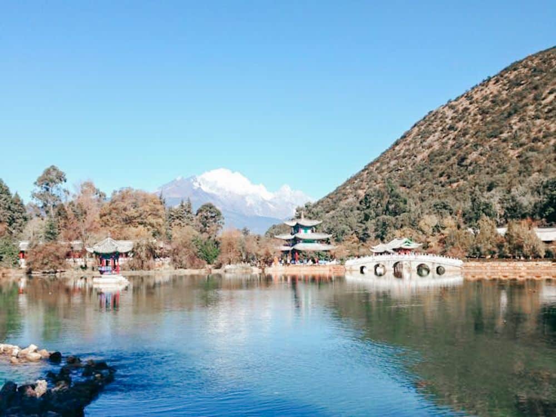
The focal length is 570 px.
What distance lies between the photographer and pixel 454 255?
65000mm

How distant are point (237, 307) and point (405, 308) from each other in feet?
33.7

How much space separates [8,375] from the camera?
765 inches

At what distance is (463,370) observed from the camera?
19.7 meters

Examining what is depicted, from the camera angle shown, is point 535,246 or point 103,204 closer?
point 535,246

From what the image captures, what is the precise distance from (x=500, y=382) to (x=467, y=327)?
30.5ft

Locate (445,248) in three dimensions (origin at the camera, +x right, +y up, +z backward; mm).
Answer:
(19841, -4721, -68062)

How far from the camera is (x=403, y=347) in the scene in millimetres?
23297

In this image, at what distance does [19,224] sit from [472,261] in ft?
189

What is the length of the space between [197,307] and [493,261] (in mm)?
35998

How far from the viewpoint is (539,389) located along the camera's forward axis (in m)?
17.4

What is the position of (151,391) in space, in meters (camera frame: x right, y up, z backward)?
(-3.91, -5.66, -17.70)

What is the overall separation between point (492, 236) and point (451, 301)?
1126 inches

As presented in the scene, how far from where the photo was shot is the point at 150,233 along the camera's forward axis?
72438 millimetres

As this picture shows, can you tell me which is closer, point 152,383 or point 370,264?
point 152,383

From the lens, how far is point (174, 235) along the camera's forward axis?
7456 centimetres

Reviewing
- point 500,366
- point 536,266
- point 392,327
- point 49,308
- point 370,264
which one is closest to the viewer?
point 500,366

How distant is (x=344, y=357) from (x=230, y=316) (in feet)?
37.9

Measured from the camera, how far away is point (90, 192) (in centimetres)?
7675

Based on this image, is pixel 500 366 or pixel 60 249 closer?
pixel 500 366

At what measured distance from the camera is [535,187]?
6894 cm

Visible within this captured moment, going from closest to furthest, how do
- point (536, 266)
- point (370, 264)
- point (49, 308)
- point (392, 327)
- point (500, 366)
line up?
1. point (500, 366)
2. point (392, 327)
3. point (49, 308)
4. point (536, 266)
5. point (370, 264)

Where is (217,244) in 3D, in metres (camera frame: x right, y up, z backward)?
(-8.01, -4.84, -76.12)
